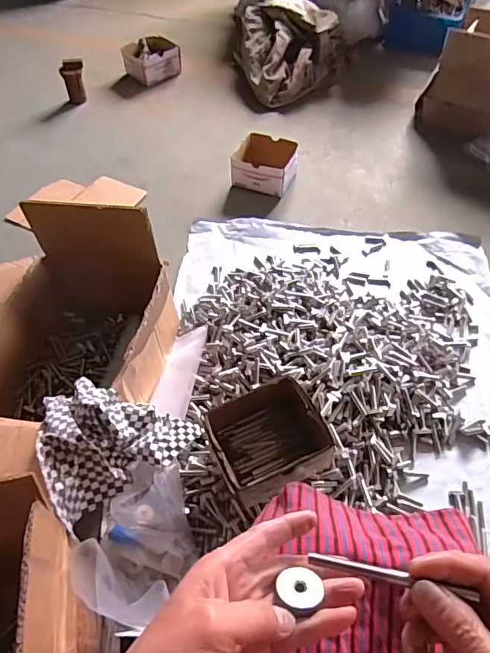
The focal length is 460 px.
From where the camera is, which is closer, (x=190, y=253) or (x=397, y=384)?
(x=397, y=384)

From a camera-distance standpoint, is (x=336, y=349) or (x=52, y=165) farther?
(x=52, y=165)

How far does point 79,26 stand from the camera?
6.387 ft

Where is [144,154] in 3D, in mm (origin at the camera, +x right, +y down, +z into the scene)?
(-303, -519, 1413)

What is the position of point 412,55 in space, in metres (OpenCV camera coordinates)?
(0.644, -1.042, 1.782)

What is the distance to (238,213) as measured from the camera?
1.243 metres

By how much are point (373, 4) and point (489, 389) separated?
61.92 inches

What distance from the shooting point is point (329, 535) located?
1.247ft

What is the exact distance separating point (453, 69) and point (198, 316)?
1.069 m

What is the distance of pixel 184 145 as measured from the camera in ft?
4.718

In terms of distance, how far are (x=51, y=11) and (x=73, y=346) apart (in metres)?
1.954

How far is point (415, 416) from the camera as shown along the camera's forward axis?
0.815 metres

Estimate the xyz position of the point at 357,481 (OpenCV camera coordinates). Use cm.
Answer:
(17.7, 24.5, 72.1)

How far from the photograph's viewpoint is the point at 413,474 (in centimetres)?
78.0

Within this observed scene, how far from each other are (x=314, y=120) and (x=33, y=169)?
0.872 metres

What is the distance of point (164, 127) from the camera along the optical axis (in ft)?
4.947

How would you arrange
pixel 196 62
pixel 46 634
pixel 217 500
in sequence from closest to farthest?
pixel 46 634
pixel 217 500
pixel 196 62

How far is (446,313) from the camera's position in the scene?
99.7 cm

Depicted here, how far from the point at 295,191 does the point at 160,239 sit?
40.5 cm

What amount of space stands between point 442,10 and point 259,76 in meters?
0.782

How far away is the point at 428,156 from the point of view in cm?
141.1

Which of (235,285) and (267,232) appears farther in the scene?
(267,232)

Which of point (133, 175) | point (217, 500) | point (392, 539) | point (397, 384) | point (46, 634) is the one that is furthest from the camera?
point (133, 175)
